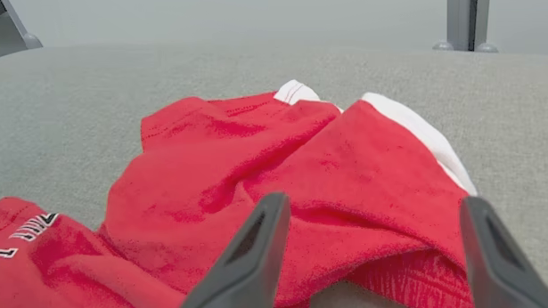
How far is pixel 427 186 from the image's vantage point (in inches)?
7.32

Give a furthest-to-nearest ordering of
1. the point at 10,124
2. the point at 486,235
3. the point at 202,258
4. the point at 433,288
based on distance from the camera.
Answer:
1. the point at 10,124
2. the point at 202,258
3. the point at 433,288
4. the point at 486,235

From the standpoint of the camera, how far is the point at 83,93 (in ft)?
1.541

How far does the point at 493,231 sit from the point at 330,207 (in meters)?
0.110

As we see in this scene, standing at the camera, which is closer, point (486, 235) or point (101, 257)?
point (486, 235)

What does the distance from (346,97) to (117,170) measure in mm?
176

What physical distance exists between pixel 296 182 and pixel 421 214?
0.065 metres

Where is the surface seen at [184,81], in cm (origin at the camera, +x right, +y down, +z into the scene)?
(-8.1, -6.9, 45.0)

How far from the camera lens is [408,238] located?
16.5 centimetres

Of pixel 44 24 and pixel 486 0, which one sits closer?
pixel 486 0

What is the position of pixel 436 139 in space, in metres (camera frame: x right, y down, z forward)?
(0.080, -0.008, 0.208)

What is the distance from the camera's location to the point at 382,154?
0.201m

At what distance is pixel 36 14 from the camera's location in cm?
112.8

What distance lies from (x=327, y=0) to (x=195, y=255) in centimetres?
62.9

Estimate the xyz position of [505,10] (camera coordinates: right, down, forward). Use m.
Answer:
(0.342, -0.220, 0.606)

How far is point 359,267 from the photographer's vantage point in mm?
184

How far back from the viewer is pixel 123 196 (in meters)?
0.253

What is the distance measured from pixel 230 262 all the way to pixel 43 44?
4.077ft

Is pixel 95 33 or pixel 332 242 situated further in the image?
pixel 95 33

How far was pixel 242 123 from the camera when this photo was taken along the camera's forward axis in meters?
0.309

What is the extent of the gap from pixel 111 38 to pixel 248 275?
3.478ft

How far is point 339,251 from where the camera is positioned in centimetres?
16.9

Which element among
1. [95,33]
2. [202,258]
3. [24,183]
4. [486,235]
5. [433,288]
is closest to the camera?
[486,235]
